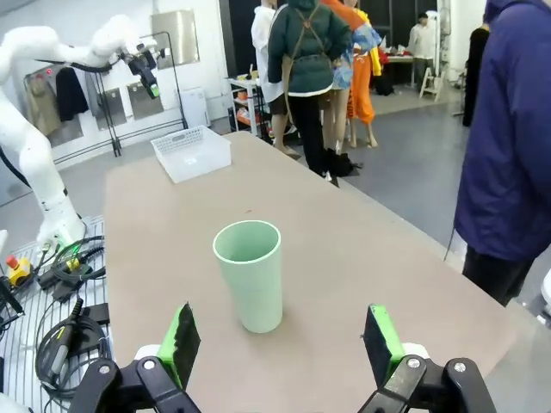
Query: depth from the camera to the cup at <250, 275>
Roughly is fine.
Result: approximately 37 centimetres
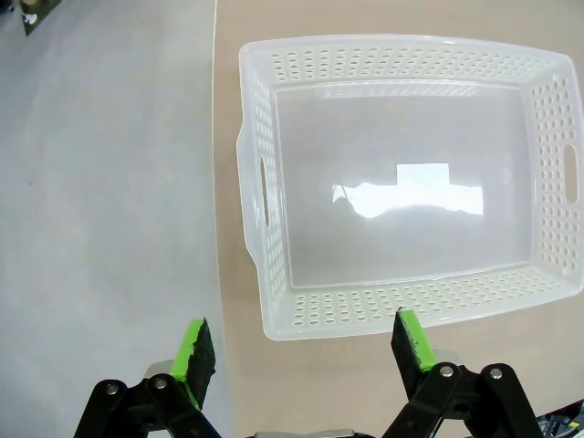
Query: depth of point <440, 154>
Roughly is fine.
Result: approximately 28 centimetres
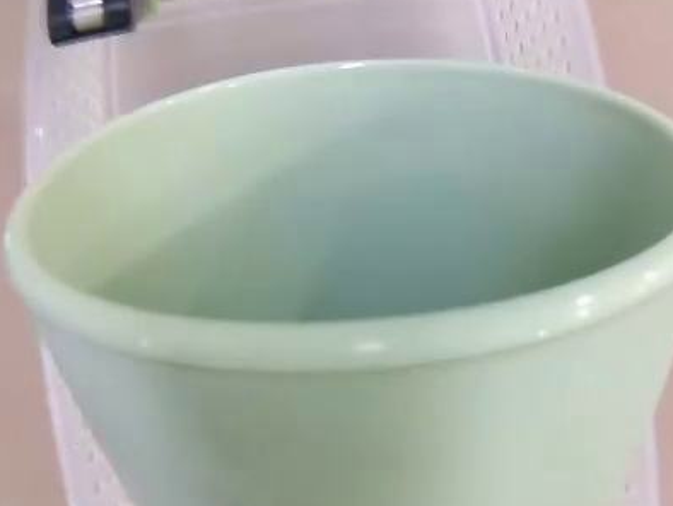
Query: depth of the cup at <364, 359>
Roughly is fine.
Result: approximately 5 centimetres
